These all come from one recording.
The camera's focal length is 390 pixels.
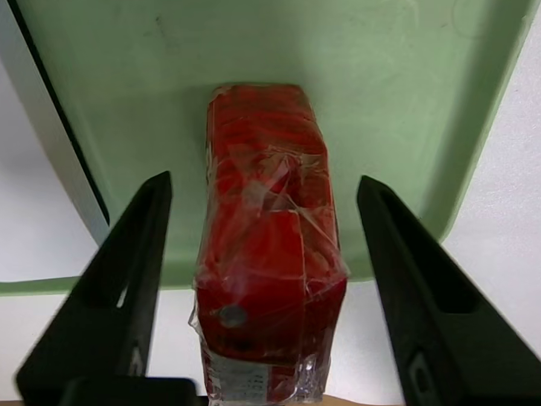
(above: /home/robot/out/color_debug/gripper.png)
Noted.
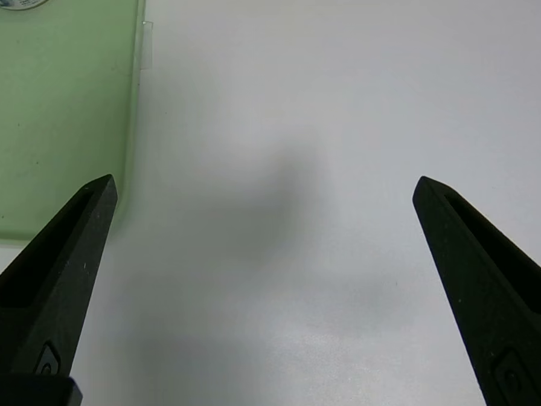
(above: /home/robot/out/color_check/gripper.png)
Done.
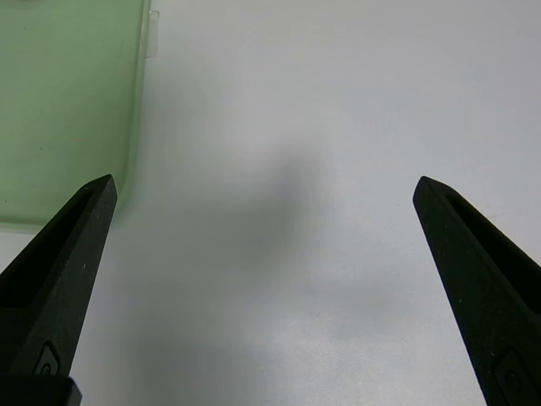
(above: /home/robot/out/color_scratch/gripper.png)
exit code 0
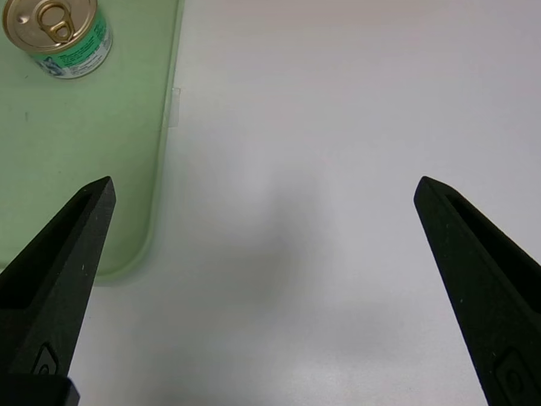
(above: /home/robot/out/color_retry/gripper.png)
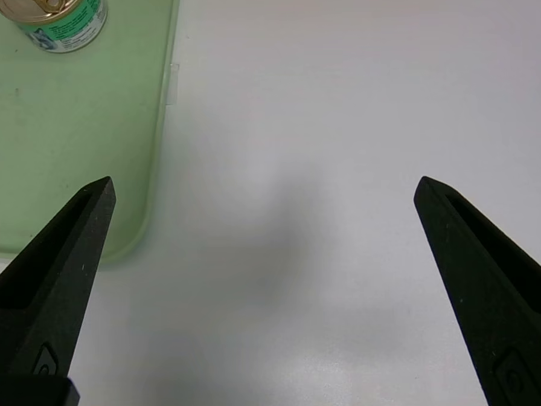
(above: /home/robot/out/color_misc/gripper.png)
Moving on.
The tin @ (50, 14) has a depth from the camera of 9.1 inches.
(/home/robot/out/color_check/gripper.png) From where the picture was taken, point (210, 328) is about 8.6 inches away.
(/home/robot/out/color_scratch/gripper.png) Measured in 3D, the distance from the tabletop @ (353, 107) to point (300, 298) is 4.7 inches.
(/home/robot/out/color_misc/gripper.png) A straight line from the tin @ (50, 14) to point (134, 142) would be 3.7 inches long.
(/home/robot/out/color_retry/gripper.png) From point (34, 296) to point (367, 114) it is 10.0 inches.
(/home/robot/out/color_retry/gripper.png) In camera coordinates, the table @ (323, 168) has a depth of 10.7 inches.
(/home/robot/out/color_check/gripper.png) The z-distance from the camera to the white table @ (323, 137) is 9.5 inches.
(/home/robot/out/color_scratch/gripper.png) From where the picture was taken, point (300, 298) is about 8.8 inches away.
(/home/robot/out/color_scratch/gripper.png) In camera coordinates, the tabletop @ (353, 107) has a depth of 9.7 inches.
